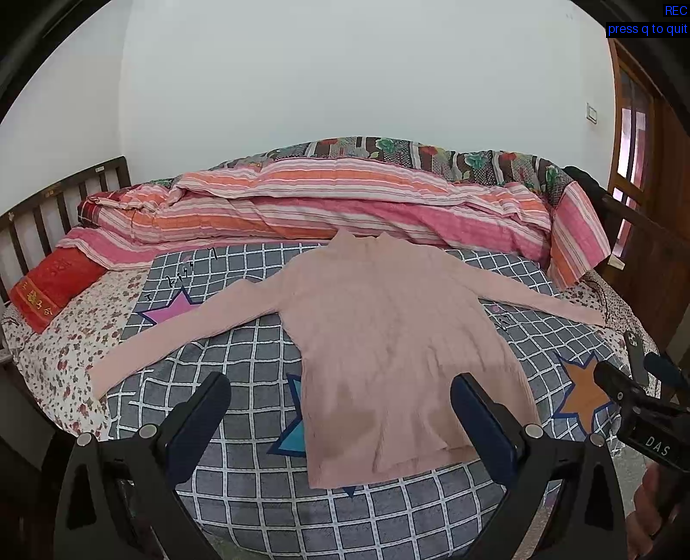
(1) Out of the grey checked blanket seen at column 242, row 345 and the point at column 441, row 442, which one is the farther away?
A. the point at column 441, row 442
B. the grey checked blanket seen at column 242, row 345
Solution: B
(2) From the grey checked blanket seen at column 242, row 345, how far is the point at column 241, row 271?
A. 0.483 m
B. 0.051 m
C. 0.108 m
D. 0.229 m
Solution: D
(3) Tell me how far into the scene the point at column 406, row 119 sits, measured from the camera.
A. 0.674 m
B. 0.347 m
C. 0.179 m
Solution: A
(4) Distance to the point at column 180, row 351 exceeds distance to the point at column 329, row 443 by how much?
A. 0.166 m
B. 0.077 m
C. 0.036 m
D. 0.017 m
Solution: B
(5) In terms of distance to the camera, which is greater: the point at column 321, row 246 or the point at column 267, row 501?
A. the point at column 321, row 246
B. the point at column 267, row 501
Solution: A
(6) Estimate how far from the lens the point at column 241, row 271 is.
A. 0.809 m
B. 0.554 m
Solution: B
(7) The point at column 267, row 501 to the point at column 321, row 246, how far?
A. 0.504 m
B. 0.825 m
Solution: A
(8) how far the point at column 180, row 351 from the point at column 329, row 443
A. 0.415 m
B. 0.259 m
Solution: B
